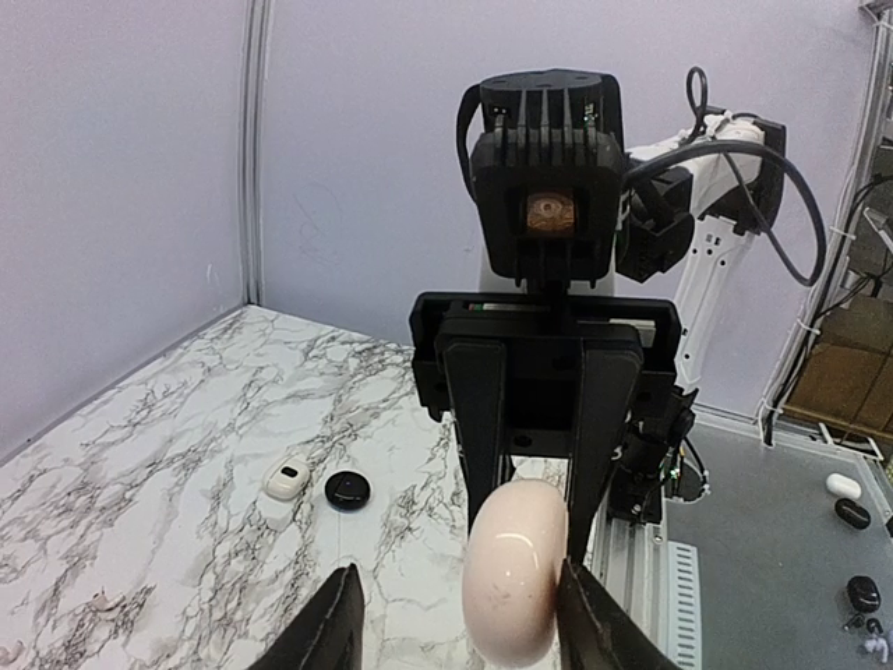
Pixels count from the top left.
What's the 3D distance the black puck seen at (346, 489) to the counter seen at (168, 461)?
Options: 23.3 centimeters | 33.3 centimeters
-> 23.3 centimeters
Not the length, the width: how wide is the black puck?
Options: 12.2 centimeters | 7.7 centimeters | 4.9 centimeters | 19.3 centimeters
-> 4.9 centimeters
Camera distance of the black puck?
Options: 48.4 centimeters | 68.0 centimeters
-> 48.4 centimeters
